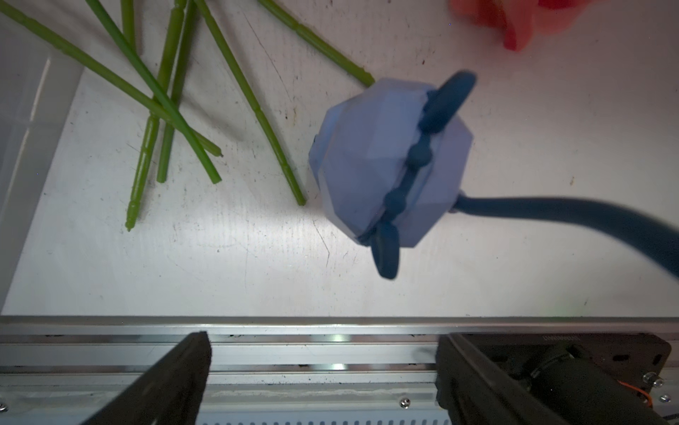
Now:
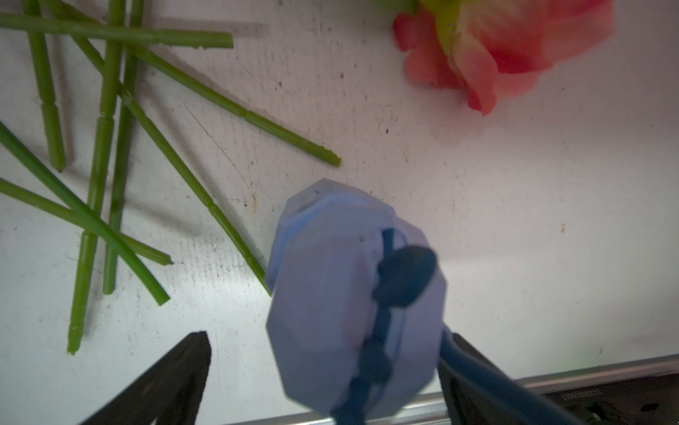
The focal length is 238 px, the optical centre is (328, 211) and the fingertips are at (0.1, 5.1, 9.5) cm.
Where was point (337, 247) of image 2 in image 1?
[393, 93]
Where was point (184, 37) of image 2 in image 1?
out of view
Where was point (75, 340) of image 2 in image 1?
[132, 217]
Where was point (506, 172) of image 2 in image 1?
[528, 118]
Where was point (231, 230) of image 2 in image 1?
[273, 138]
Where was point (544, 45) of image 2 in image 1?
out of view
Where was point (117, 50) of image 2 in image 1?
out of view
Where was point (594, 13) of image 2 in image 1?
out of view
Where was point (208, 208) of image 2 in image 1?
[255, 113]
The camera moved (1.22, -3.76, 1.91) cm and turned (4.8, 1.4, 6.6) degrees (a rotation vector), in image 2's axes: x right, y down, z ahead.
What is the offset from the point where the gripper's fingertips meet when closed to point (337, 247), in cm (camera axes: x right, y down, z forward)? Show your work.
In image 1: (393, 93)
Lens distortion: small
Corrected for the turn = (393, 93) rotated by (-4.8, -1.4, -6.6) degrees = (372, 111)
Disparity in y = 111 − 247 = -136 px
Pixels from centre = 111 − 211 = -100 px
Depth = (focal length × move down − pixels from centre × move ahead) / disparity = (238 × (-3.76) − (-100) × 1.91) / (-136) = (-894.88 − (-191)) / (-136) = -703.88 / (-136) = 5.2 cm
Right of the camera = (x − centre x) × depth / focal length = (337 − 328) × 5.2 / 238 = 0.2 cm
Down from the camera = (y − centre y) × depth / focal length = (247 − 211) × 5.2 / 238 = 0.8 cm
From the fingertips = (right, down, depth) − fingertips = (0.2, 0.8, 5.2) − (0.1, 5.1, 9.5) = (0.1, -4.3, -4.3) cm
Is that point where the fingertips would close? no
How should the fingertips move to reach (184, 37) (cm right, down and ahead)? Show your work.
In image 1: out of view, so can't triangulate
Estimated depth ≈ 10.8 cm
Right of the camera ≈ -6.5 cm
Down from the camera ≈ -7.4 cm
From the fingertips = (right, down, depth) − fingertips = (-6.5, -7.4, 10.8) − (0.1, 5.1, 9.5) = (-6.6, -12.5, 1.3) cm
Is that point where the fingertips would close? no
